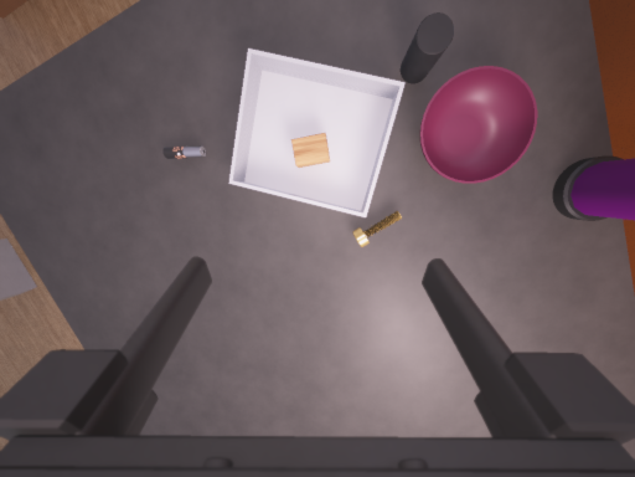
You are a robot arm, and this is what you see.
> distance from camera to the cylinder at pixel (x=427, y=47)?
25.5 centimeters
> How far does the bowl at pixel (x=478, y=124) lie from the point of view of this shot?
32.5 centimeters
> Checking: how far is the cylinder at pixel (x=427, y=47) from the tray at pixel (x=305, y=109)?
17.1 centimeters
> Say the depth of the tray at pixel (x=305, y=109).
34.6 centimeters
> How far is the bolt at pixel (x=380, y=225) from me, looking through this camera?
35.4 centimeters
> Let me know the depth of the block at pixel (x=310, y=150).
32.9 centimeters
> distance from camera to point (x=155, y=434)?
52.7 centimeters
